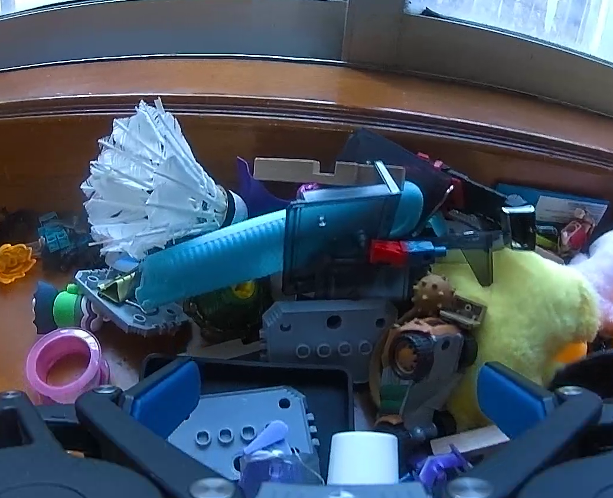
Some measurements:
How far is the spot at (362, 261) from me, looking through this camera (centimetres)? 20.3 cm
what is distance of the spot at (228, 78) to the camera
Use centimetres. 28.4 cm
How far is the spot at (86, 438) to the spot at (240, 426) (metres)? 0.104 m
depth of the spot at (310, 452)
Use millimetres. 161 mm
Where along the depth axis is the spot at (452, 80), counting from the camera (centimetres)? 31.8 cm
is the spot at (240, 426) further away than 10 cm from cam yes
